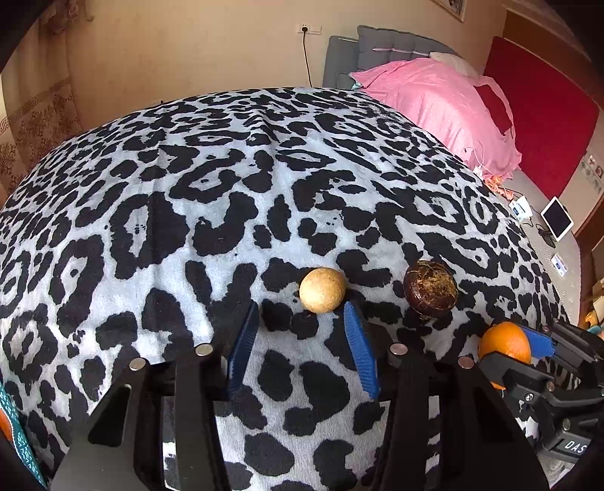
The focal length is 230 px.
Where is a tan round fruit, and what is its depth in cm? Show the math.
Pixel: (324, 285)
Opposite edges: (299, 290), (345, 290)
Apparent span = 345 - 299 = 46 px
Physical span ≈ 2.5 cm
Distance from the camera = focal length × physical span / apparent span = 230 × 2.5 / 46 = 12.5 cm
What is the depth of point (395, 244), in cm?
17.1
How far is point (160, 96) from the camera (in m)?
1.004
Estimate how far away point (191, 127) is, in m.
0.241
